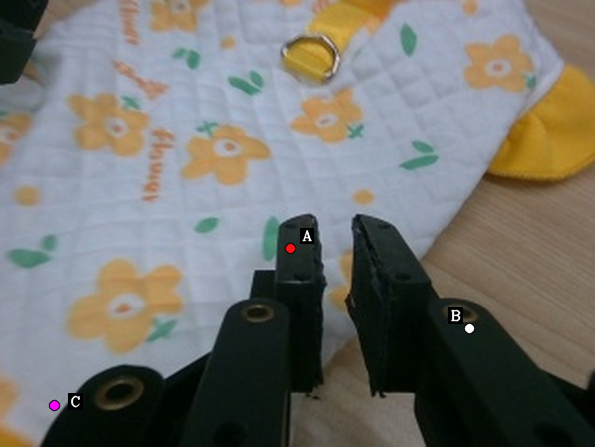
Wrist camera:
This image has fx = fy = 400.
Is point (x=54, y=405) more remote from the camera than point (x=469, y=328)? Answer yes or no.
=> yes
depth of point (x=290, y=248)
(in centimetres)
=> roughly 8.3 cm
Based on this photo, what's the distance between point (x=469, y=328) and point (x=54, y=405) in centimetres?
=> roughly 8.9 cm
